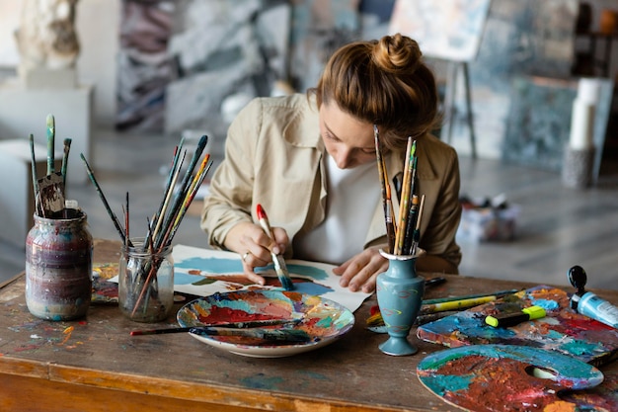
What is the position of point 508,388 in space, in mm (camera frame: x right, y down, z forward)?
(301, 275, 1280)

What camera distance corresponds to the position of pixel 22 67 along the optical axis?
537 cm

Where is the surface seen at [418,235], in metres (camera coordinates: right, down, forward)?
(0.18, 0.05, 1.40)

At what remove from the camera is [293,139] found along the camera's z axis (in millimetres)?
2061

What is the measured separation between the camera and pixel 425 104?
1.86 m

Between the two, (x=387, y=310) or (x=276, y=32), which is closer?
(x=387, y=310)

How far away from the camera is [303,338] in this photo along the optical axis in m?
1.41

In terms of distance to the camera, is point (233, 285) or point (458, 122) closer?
point (233, 285)

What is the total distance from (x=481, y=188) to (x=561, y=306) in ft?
13.9

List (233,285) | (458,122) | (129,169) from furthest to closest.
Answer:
(458,122)
(129,169)
(233,285)

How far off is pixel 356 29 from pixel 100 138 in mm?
2273

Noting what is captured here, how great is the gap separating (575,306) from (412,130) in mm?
513

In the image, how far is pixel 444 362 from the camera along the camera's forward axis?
53.7 inches

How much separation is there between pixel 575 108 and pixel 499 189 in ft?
2.99

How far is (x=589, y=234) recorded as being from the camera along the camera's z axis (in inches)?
193

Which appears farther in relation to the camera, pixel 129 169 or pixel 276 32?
pixel 276 32

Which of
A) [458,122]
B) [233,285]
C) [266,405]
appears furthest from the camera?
[458,122]

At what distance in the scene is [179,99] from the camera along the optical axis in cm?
704

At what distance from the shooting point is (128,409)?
1327 mm

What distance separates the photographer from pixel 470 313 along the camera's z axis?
1.58m

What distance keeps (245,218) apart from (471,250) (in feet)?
8.93

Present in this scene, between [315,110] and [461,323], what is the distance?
741 mm

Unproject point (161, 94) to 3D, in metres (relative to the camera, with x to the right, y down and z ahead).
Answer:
(-1.22, -0.92, 7.04)
